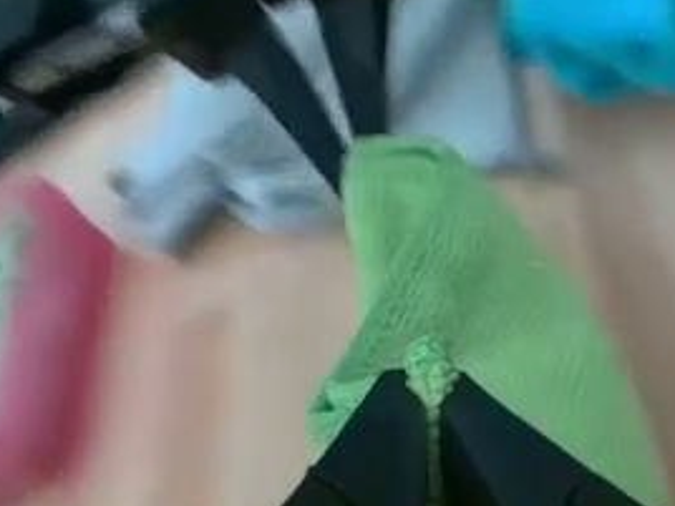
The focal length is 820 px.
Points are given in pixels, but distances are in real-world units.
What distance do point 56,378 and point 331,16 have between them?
0.998ft

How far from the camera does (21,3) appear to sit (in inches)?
8.52

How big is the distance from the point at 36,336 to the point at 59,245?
6.5 cm

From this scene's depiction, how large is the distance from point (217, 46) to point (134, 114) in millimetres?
424

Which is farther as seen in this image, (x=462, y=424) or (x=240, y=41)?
(x=240, y=41)

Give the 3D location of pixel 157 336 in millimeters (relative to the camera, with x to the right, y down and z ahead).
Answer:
(-100, 46, 454)

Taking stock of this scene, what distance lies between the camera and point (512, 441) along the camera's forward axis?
8.2cm

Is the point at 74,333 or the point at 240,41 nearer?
the point at 240,41

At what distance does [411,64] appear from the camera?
1.304ft

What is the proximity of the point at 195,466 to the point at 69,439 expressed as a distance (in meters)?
0.100

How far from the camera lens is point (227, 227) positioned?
1.533ft

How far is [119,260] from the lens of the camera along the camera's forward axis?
0.525 metres

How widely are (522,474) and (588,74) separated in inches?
11.33

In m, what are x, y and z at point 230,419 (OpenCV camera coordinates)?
(-0.050, 0.078, 0.381)

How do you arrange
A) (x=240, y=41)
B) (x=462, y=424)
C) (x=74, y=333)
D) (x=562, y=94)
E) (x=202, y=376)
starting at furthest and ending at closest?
1. (x=74, y=333)
2. (x=202, y=376)
3. (x=562, y=94)
4. (x=240, y=41)
5. (x=462, y=424)

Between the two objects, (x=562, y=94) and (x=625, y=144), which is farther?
(x=562, y=94)

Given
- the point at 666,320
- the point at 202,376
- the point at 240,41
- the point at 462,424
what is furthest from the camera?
the point at 202,376

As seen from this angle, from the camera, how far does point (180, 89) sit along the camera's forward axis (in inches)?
18.77

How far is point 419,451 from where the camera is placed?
8.0 centimetres

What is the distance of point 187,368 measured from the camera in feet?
1.381

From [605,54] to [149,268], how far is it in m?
0.296

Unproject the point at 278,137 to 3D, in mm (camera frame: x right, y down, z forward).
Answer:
(-32, -62, 444)

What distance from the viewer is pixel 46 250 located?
0.473 metres
